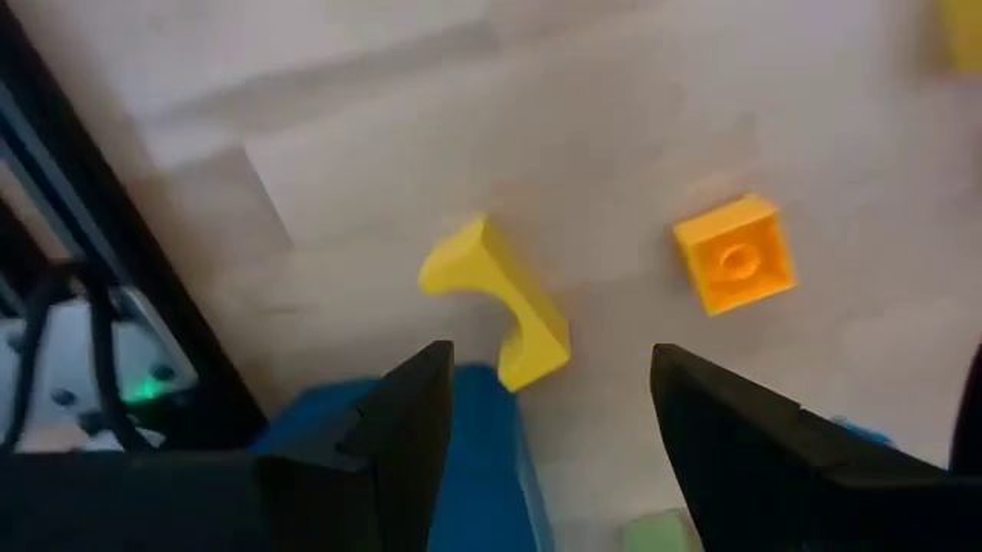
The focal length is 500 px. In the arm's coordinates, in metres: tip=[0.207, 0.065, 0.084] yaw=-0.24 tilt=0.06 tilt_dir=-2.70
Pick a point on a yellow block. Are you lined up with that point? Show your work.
Yellow block: at (471, 262)
Going straight down, the gripper lands at: (533, 234)
Gap right in the image ≈ -0.022 m
Gap up in the image ≈ -0.002 m
Image right, in the arm's axes = (cos(yaw), sin(yaw)) = (cos(-0.24), sin(-0.24)) = (0.971, -0.238)
Image up, in the arm's axes = (-sin(yaw), cos(yaw)) = (0.238, 0.971)
Move = gap right × image right + gap up × image up = -0.022 × (0.971, -0.238) + (-0.002) × (0.238, 0.971) = (-0.022, 0.003) m
Target = tip + move = (0.207, 0.065) + (-0.022, 0.003) = (0.185, 0.068) m
Length of the move = √((-0.022)² + 0.003²) = 0.022 m
Lined up (within 0.02 m)? 0.022 ≥ 0.02, so no
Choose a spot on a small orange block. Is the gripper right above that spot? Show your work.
Small orange block: at (731, 239)
Going straight down, the gripper lands at: (533, 234)
Gap right in the image ≈ 0.070 m
Gap up in the image ≈ 0.006 m
Image right, in the arm's axes = (cos(yaw), sin(yaw)) = (cos(-0.24), sin(-0.24)) = (0.971, -0.238)
Image up, in the arm's axes = (-sin(yaw), cos(yaw)) = (0.238, 0.971)
Move = gap right × image right + gap up × image up = 0.070 × (0.971, -0.238) + 0.006 × (0.238, 0.971) = (0.069, -0.011) m
Target = tip + move = (0.207, 0.065) + (0.069, -0.011) = (0.276, 0.054) m
Length of the move = √(0.069² + (-0.011)²) = 0.070 m
Lined up (within 0.02 m)? 0.070 ≥ 0.02, so no
